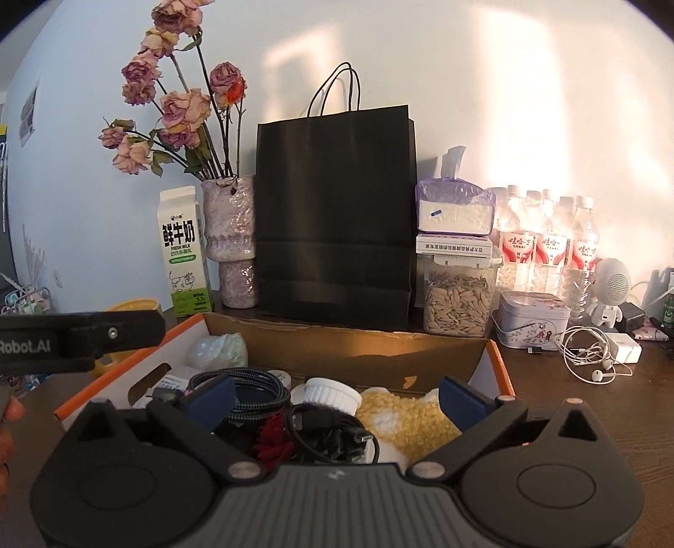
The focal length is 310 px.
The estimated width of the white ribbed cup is 2 centimeters.
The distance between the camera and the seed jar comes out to 41 centimeters.
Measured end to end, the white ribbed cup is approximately 4 centimeters.
